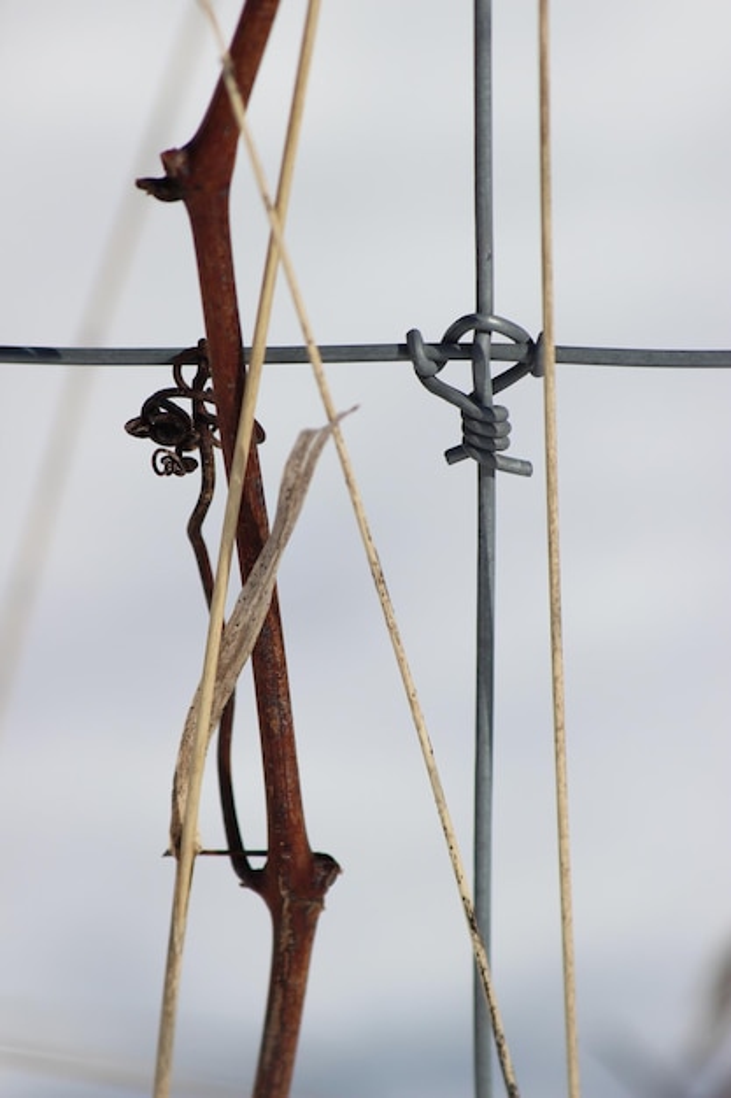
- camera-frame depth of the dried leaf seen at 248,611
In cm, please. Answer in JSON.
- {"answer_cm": 37.3}
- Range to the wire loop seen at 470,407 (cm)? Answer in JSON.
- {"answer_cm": 41.7}
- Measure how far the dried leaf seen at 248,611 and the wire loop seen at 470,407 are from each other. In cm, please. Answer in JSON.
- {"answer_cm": 6.9}
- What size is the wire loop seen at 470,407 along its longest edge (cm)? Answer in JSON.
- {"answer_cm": 2.8}
